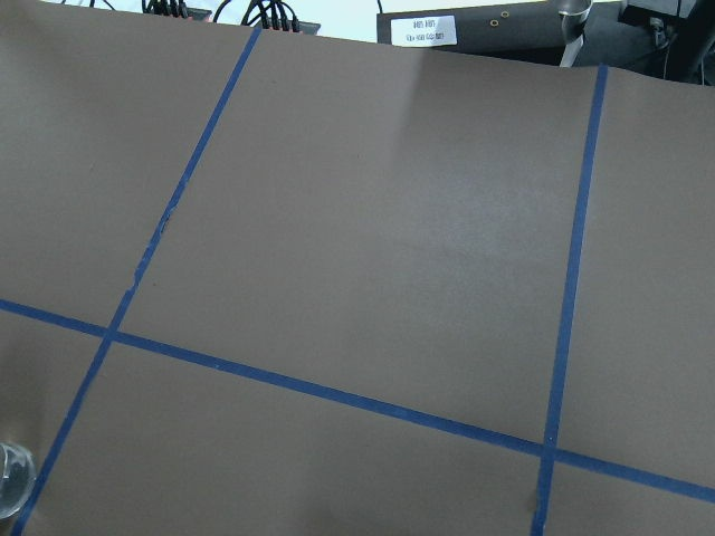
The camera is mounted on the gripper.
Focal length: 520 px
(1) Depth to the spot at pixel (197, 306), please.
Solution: 49.0 centimetres
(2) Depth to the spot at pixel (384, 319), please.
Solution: 46.7 centimetres
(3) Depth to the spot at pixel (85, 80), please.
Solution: 62.4 centimetres
